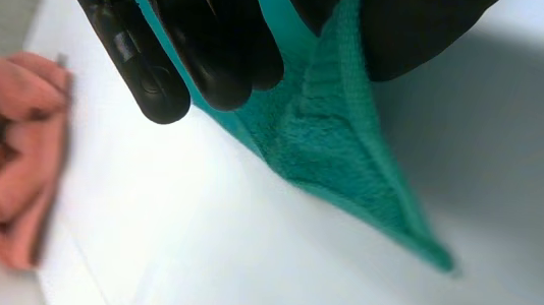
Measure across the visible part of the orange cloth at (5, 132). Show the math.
True size ≈ 21.2 cm
Edges: (5, 59), (5, 263)
Size in pixels = 263 - 59 = 204 px
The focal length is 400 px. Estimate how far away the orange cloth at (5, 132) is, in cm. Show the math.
Distance from the camera = focal length * true size / size in pixels = 400 * 21.2 / 204 = 41.6 cm
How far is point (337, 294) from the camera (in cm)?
18.5
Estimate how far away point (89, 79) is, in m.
0.424
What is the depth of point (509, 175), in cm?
15.2
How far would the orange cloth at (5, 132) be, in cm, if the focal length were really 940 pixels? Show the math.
Distance from the camera = focal length * true size / size in pixels = 940 * 21.2 / 204 = 97.7 cm
